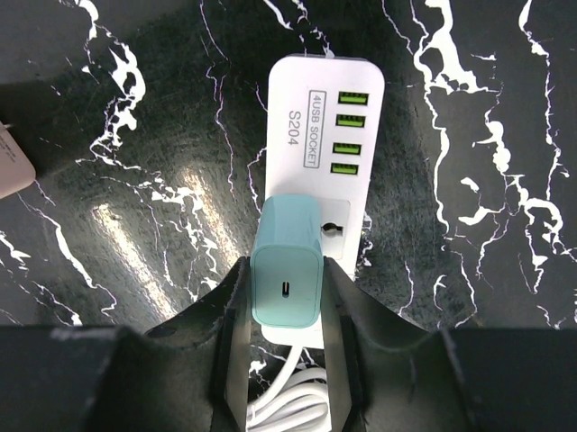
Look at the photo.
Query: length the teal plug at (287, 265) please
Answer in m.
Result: 0.058 m
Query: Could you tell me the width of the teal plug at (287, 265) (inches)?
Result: 1.1 in
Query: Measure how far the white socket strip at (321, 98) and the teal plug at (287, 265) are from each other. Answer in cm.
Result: 7.0 cm
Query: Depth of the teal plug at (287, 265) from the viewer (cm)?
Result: 13.2 cm
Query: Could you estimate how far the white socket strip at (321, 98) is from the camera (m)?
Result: 0.146 m
